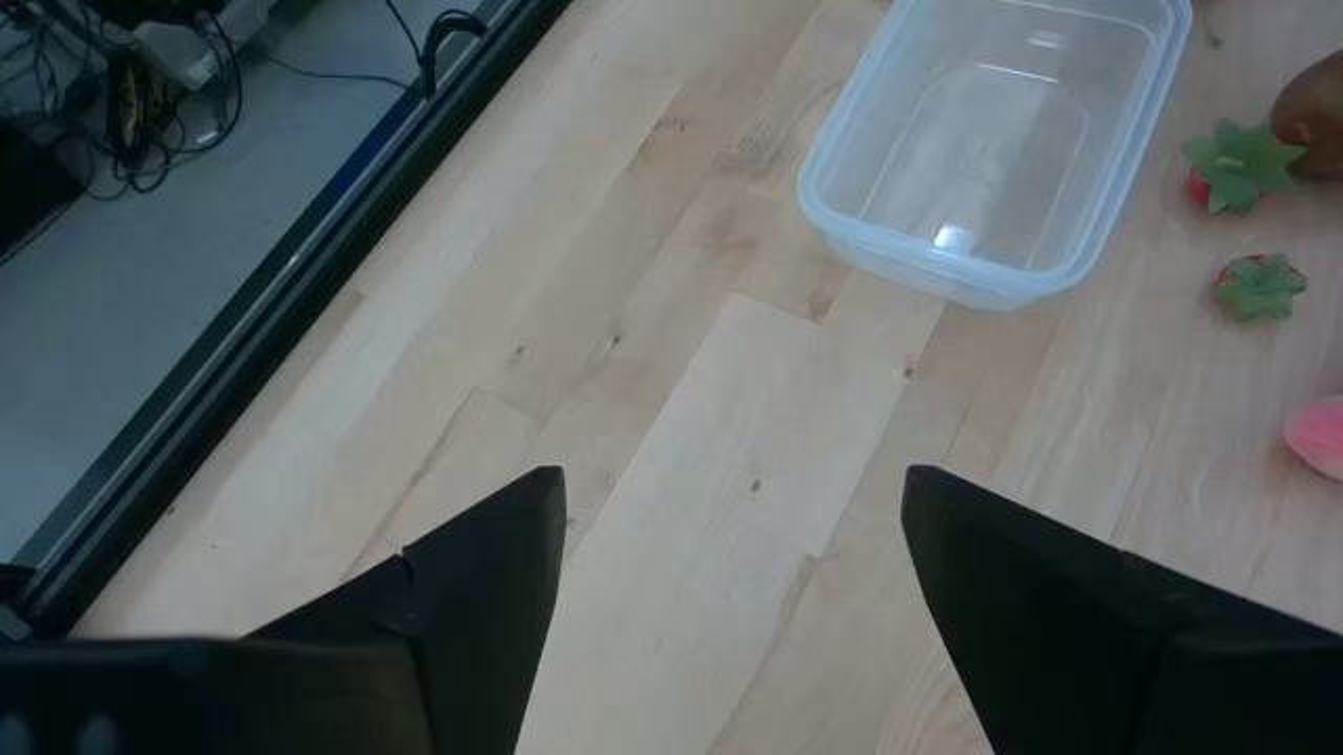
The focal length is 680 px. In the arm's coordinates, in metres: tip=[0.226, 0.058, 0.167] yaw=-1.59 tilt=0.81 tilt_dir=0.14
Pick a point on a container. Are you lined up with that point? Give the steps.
Container: at (976, 156)
Spot straight below the gripper: (777, 626)
Gap right in the picture ~ 0.114 m
Gap up in the picture ~ 0.221 m
Picture right, in the arm's axes = (cos(yaw), sin(yaw)) = (cos(-1.59), sin(-1.59)) = (-0.019, -1.000)
Picture up, in the arm's axes = (-sin(yaw), cos(yaw)) = (1.000, -0.019)
Move = gap right * picture right + gap up * picture up = 0.114 * (-0.019, -1.000) + 0.221 * (1.000, -0.019) = (0.219, -0.118) m
Goal = tip + move = (0.226, 0.058) + (0.219, -0.118) = (0.445, -0.060) m
Length of the move = sqrt(0.219**2 + (-0.118)**2) = 0.249 m
Lined up (within 0.02 m)? 0.249 >= 0.02, so no
